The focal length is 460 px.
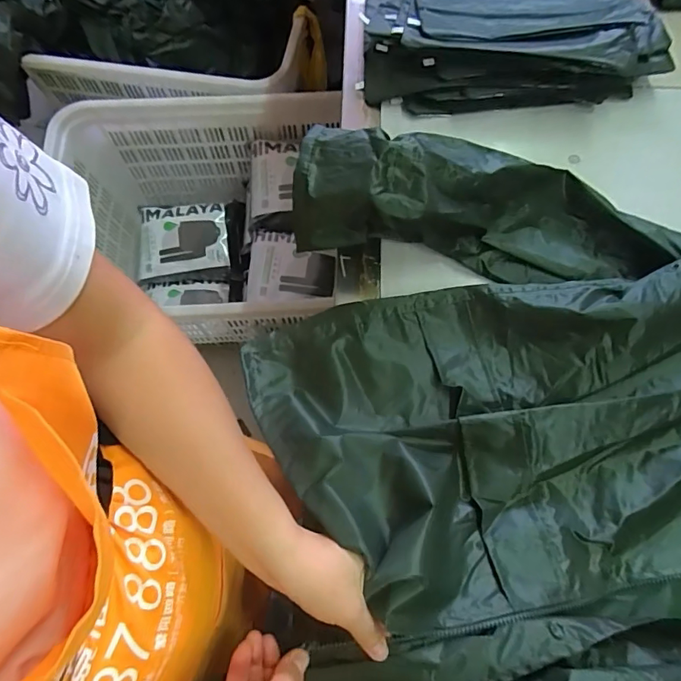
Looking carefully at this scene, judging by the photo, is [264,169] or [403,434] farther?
[264,169]

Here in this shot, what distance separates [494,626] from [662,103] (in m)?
0.656

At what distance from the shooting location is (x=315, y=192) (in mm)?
448

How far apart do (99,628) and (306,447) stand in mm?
179

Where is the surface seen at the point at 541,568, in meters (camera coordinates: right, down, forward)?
(0.170, 0.193, 0.394)

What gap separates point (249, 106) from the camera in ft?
3.725

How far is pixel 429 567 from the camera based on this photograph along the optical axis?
0.352 m

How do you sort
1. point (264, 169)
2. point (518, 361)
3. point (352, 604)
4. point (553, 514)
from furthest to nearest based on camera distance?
point (264, 169) > point (518, 361) > point (553, 514) > point (352, 604)

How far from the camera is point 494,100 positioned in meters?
0.579

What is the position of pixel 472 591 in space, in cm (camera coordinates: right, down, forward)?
(10.9, 20.8, 38.4)

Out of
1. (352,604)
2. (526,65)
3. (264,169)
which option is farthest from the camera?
(264,169)

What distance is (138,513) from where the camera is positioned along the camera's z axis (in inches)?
12.04

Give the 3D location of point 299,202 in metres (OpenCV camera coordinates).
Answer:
(-0.040, -0.136, 0.457)

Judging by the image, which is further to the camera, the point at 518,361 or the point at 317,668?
the point at 518,361

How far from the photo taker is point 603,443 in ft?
1.392

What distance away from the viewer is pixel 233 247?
1.303m

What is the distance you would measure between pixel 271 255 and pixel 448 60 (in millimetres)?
657

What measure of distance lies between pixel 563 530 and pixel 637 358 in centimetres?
18.3

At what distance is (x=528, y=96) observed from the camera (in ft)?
1.891

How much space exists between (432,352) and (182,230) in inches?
40.54

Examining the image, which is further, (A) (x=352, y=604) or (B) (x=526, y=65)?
(B) (x=526, y=65)

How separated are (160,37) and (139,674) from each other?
1.453 meters

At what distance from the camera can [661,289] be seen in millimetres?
450
